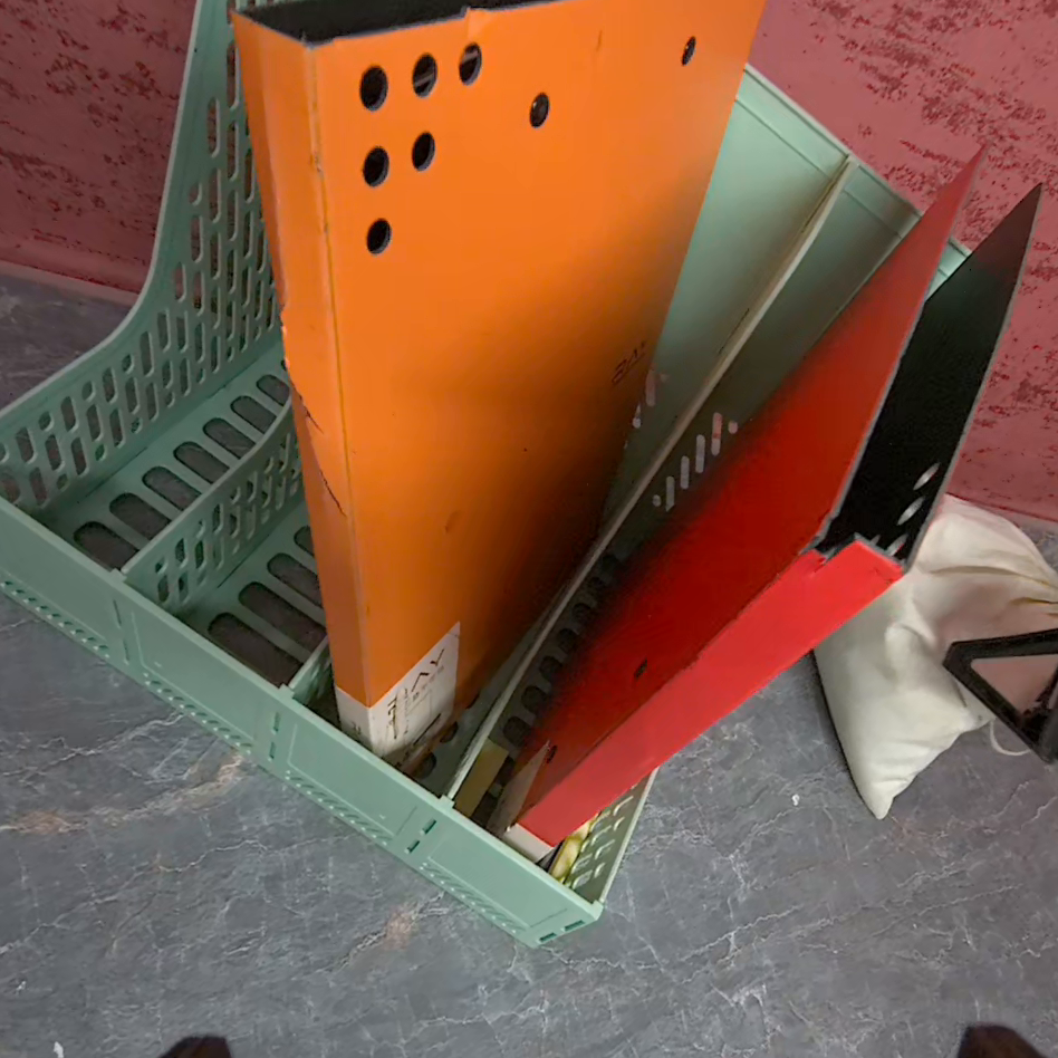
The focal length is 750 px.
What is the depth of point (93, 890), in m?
0.334
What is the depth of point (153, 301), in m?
0.358
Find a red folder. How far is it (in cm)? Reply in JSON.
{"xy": [636, 694], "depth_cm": 23.4}
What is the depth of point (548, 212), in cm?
23.5
